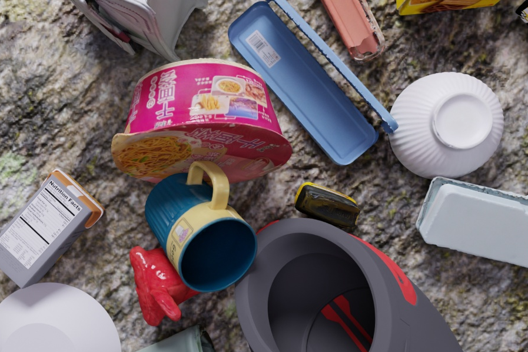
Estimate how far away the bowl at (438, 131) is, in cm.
57.0
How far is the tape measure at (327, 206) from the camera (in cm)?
58.6
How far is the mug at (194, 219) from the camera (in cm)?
53.9
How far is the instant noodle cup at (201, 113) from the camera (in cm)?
55.1
